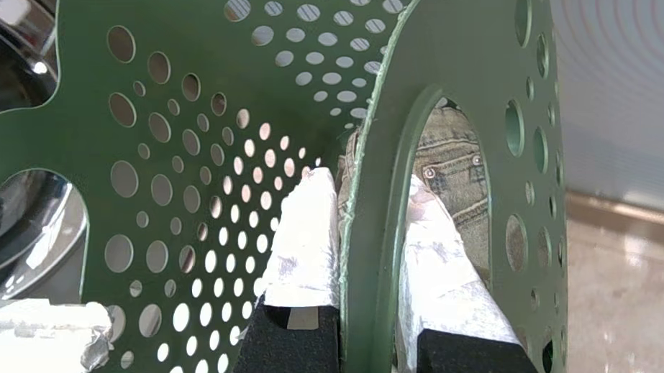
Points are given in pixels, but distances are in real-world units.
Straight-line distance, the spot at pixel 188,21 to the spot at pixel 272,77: 2.5 inches.
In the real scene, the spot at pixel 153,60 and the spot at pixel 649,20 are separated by 13.7 inches, point to point.
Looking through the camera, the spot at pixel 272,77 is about 11.9 inches away.
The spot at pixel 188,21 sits 10.1 inches from the camera.
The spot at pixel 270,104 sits 12.4 inches from the camera.
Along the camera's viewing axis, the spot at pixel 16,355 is 5.8 inches out.
